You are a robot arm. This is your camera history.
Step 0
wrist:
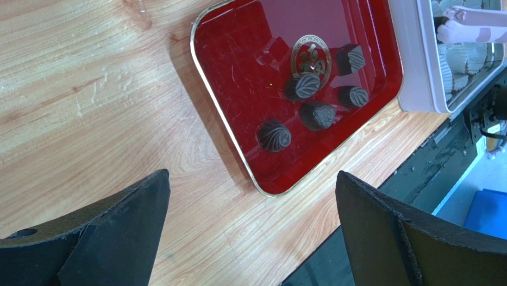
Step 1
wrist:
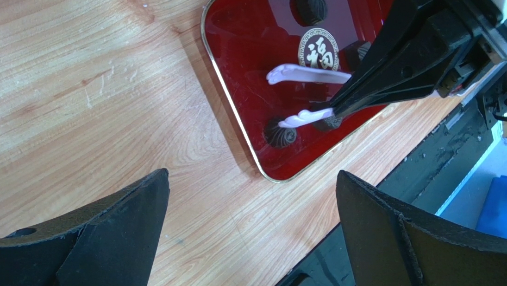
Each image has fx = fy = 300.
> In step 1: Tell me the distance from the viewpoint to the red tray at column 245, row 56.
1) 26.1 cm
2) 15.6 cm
1)
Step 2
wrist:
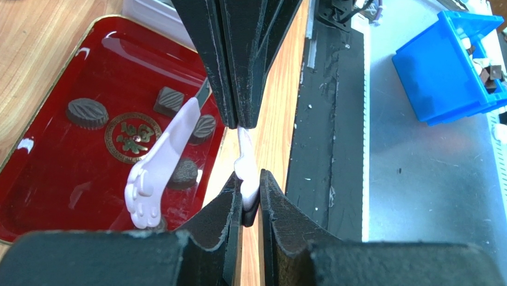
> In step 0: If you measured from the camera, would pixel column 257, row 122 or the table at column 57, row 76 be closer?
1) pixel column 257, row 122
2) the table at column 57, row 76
2)
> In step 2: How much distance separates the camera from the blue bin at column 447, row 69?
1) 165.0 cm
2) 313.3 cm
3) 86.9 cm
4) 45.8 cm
4)
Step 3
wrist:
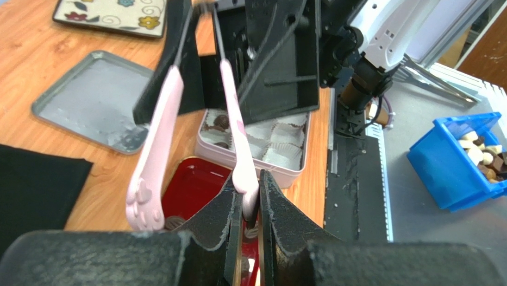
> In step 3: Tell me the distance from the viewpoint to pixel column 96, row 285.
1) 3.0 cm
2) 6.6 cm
1)
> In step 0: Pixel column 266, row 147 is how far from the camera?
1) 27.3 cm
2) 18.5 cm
1)
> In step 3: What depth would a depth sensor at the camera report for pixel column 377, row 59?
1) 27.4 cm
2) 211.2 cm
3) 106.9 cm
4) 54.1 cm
4)
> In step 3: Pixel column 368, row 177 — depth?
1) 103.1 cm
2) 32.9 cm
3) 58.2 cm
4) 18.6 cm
3)
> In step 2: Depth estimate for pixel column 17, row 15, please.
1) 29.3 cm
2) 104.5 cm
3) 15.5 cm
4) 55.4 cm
1)
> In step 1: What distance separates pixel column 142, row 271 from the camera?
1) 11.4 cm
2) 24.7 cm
1)
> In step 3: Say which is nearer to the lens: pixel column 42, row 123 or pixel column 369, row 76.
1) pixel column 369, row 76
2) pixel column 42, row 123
2)
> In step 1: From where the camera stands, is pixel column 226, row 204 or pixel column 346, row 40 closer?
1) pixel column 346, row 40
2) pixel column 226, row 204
2)
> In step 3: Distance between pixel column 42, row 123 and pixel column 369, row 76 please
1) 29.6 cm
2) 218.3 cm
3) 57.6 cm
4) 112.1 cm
3)
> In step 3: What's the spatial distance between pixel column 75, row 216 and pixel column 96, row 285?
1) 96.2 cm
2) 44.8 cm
2)
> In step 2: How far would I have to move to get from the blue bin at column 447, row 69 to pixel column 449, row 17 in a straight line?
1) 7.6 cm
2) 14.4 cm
1)
